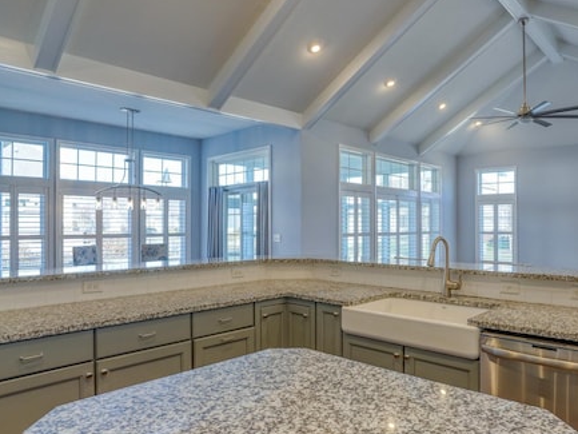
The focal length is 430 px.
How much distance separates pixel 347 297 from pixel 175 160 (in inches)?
238

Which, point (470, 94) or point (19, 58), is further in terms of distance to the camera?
point (470, 94)

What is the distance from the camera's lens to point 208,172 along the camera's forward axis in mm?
8089

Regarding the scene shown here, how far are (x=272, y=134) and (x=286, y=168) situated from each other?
608 millimetres

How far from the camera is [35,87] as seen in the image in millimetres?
5484

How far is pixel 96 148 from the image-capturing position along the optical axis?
7.27 metres

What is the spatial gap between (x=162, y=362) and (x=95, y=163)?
559 cm

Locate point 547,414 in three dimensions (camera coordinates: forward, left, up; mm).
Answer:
(949, -615, -470)

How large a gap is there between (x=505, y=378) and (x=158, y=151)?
7032 mm

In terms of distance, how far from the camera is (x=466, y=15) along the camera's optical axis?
17.0ft

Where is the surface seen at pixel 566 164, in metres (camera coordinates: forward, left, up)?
(8.10, -5.52, 1.04)

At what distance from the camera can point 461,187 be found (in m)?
9.60

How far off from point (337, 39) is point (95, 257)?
502 centimetres

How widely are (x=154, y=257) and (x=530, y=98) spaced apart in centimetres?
742

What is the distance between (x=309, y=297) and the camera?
2931mm

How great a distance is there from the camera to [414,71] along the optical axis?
5999mm

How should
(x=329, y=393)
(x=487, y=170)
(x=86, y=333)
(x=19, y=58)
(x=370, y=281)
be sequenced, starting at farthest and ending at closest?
(x=487, y=170) > (x=19, y=58) > (x=370, y=281) > (x=86, y=333) > (x=329, y=393)

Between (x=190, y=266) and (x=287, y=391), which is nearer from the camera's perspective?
(x=287, y=391)

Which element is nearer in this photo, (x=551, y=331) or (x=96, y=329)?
(x=551, y=331)

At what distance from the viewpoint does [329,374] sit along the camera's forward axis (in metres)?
1.27

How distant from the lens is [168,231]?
8.06 m

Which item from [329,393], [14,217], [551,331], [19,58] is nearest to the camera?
[329,393]

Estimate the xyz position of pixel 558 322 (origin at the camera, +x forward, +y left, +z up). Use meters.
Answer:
(1.91, -1.28, -0.50)
